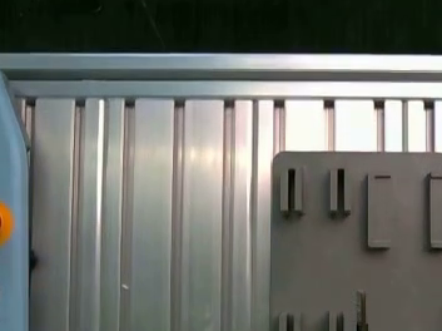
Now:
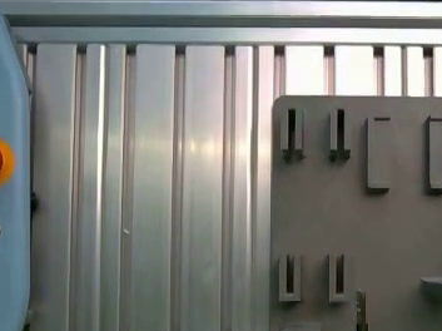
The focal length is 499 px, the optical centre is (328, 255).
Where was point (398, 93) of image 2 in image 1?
[399, 148]
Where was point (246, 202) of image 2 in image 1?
[245, 256]
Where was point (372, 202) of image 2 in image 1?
[372, 260]
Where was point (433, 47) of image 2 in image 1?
[434, 100]
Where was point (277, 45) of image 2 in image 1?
[276, 99]
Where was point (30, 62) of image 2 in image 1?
[29, 115]
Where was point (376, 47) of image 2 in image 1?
[376, 100]
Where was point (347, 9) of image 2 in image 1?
[347, 62]
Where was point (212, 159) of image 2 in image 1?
[211, 213]
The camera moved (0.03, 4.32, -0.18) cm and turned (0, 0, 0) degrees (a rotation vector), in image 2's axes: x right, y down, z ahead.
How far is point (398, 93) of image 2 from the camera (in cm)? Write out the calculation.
Same point in image 1: (399, 148)
Lens distortion: small
Without the rotation = (399, 148) rotated by (0, 0, 0) degrees = (399, 148)
Disparity in y = 148 - 93 = 55 px
Pixels from centre = 148 - 255 = -107 px
Depth = (focal length * move down - pixels from centre * move ahead) / disparity = (499 * 4.32 - (-107) * (-0.18)) / 55 = (2155.68 - 19.26) / 55 = 2136.42 / 55 = 38.8 cm
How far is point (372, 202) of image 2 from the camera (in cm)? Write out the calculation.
Same point in image 1: (372, 260)
Lens distortion: small
Without the rotation = (372, 260) rotated by (0, 0, 0) degrees = (372, 260)
Disparity in y = 260 - 202 = 58 px
Pixels from centre = 260 - 255 = 5 px
Depth = (focal length * move down - pixels from centre * move ahead) / disparity = (499 * 4.32 - 5 * (-0.18)) / 58 = (2155.68 - (-0.9)) / 58 = 2156.58 / 58 = 37.2 cm
